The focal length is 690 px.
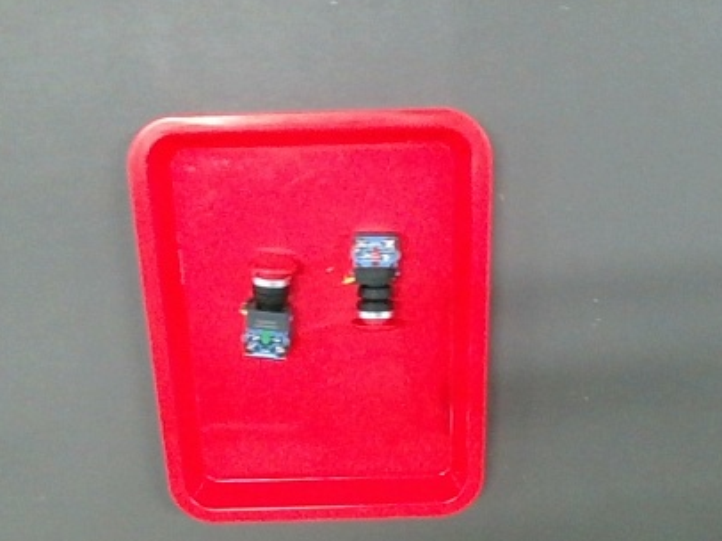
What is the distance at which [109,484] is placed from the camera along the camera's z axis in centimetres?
59.4

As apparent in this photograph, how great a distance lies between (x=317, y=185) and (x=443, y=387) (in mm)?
195

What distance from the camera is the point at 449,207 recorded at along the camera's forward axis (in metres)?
0.540

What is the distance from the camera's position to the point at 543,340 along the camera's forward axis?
565mm

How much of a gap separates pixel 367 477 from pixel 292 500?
6.8cm

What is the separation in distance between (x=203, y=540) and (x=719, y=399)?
0.470 meters

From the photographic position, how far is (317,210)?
542 millimetres

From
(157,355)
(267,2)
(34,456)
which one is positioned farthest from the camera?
(34,456)

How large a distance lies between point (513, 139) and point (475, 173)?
0.154 feet

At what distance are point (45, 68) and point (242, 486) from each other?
1.198 feet

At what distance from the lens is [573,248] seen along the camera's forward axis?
21.58 inches

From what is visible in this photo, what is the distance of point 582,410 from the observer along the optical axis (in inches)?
22.75

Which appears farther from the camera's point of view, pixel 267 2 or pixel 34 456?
pixel 34 456

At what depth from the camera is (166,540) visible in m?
0.605

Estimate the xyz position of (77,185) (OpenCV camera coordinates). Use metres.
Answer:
(-0.218, -0.064, 0.539)

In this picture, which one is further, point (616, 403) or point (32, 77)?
point (616, 403)

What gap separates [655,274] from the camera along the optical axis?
1.811 feet

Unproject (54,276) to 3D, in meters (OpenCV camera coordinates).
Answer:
(-0.245, 0.006, 0.554)

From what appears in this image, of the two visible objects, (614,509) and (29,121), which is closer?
(29,121)

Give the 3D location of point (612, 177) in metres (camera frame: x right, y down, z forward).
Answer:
(0.194, -0.071, 0.536)

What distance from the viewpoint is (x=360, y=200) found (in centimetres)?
54.0

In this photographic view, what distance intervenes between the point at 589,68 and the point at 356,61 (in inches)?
6.77

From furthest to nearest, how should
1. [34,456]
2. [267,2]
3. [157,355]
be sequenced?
[34,456] → [157,355] → [267,2]
